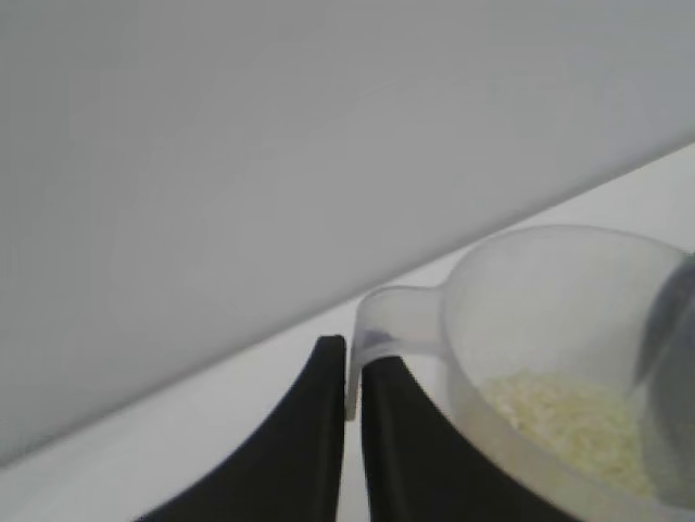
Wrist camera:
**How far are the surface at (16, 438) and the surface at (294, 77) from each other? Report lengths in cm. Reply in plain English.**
The surface at (16, 438) and the surface at (294, 77) sit about 30.4 centimeters from each other.

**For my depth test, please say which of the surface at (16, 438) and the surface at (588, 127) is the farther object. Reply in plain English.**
Between the surface at (16, 438) and the surface at (588, 127), the object deeper in the scene is the surface at (588, 127).

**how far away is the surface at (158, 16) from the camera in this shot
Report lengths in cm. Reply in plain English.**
Along the camera's viewing axis, the surface at (158, 16) is 29.9 centimeters out.

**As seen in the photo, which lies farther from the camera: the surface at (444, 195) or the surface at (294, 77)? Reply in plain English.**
From the camera's viewpoint, the farther of the surface at (444, 195) and the surface at (294, 77) is the surface at (444, 195).

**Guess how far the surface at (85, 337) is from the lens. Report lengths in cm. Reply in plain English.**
Looking through the camera, the surface at (85, 337) is about 37.1 centimeters away.

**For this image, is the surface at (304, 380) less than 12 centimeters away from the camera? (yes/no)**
Yes

